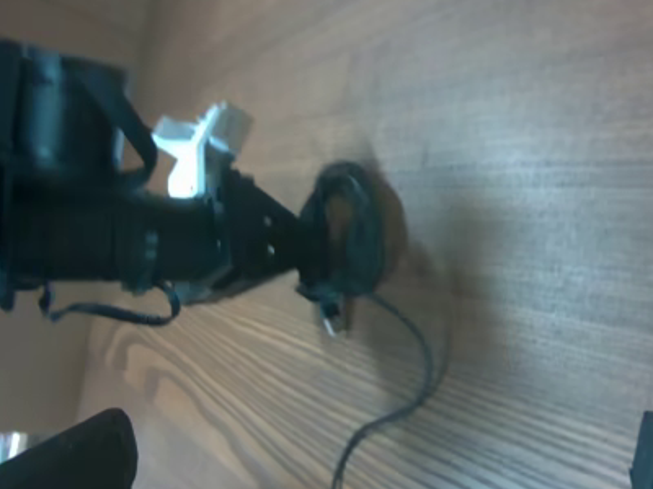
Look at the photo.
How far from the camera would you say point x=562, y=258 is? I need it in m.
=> 0.251 metres.
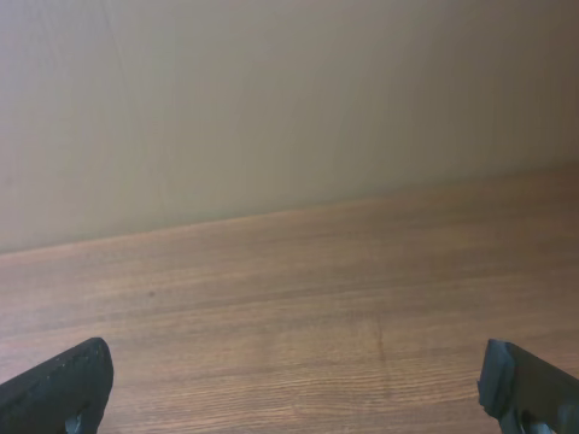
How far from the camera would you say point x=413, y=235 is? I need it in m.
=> 0.491 metres.
